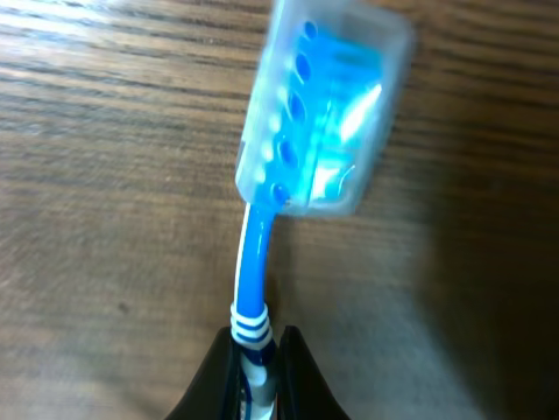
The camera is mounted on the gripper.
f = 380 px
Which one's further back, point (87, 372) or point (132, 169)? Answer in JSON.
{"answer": "point (87, 372)"}
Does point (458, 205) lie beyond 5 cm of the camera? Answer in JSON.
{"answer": true}
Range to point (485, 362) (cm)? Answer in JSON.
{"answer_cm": 11.5}
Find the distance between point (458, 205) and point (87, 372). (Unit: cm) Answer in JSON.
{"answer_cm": 11.1}
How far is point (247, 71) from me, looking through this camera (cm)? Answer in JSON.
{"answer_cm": 7.3}
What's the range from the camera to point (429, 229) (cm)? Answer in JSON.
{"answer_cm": 9.2}
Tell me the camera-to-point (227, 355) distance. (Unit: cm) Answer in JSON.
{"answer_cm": 7.6}
